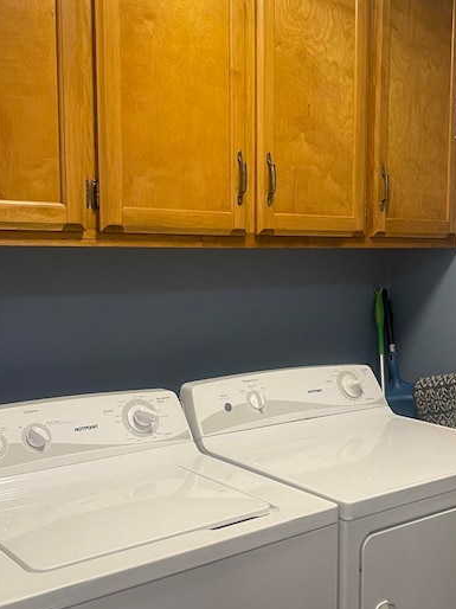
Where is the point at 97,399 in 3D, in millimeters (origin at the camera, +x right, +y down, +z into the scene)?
(-298, 220, 1772)

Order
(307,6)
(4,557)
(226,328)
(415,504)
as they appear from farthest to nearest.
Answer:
(226,328) > (307,6) > (415,504) > (4,557)

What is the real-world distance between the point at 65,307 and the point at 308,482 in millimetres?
785

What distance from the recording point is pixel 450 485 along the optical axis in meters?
1.66

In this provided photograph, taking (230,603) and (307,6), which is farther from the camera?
(307,6)

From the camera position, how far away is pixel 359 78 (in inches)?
81.3

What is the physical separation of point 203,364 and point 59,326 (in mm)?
462

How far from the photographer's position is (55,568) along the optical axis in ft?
3.99

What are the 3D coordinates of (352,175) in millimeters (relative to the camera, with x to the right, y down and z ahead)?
(342, -352, 2077)

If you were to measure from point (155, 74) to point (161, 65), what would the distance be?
0.09ft

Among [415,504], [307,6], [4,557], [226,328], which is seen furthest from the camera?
[226,328]

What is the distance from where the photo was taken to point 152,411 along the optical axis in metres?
1.83

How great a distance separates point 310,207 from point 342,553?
2.93 ft

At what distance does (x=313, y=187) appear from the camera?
1.99 m

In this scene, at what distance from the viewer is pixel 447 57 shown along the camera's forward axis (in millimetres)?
2309

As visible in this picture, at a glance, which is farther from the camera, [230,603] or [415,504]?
[415,504]

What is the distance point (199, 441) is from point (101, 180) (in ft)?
2.24

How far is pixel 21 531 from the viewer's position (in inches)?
53.8

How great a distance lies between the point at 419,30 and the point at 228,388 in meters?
1.19

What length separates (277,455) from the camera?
6.06ft

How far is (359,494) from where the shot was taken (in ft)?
5.06

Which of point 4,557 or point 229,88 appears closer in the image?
point 4,557

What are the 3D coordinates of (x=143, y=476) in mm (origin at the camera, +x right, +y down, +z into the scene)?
(-183, 377, 1678)
